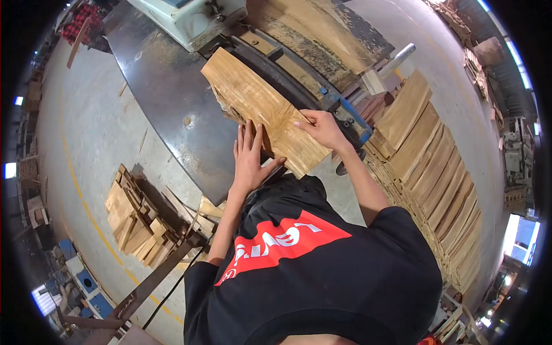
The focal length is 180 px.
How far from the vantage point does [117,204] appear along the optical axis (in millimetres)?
1029

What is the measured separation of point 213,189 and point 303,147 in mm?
305

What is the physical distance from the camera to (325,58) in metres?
0.504

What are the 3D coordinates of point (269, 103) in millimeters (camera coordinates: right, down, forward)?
(-15, -198, 455)

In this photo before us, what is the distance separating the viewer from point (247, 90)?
0.464m

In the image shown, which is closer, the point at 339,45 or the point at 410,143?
the point at 339,45

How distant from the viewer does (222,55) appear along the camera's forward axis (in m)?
0.461

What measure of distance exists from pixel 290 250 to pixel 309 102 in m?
0.447

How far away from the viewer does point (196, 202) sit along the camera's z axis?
4.590ft

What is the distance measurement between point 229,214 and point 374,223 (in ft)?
1.140

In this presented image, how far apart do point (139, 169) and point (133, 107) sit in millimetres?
655

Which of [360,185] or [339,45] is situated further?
[339,45]

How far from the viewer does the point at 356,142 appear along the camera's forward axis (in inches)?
19.27

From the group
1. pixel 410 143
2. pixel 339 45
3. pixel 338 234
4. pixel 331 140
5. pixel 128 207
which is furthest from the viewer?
pixel 128 207

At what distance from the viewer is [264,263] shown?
8.64 inches

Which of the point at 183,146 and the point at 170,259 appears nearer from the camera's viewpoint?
the point at 183,146

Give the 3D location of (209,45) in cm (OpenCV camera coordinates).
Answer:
(-24.5, -49.0, 49.2)

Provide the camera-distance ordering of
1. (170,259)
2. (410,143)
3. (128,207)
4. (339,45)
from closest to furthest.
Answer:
(339,45), (410,143), (170,259), (128,207)

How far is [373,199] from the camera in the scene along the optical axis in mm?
367

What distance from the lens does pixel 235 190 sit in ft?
1.415

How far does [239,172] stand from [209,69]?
376 mm

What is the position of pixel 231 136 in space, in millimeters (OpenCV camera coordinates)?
(-131, -119, 516)

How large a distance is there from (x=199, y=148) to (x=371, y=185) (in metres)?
0.508
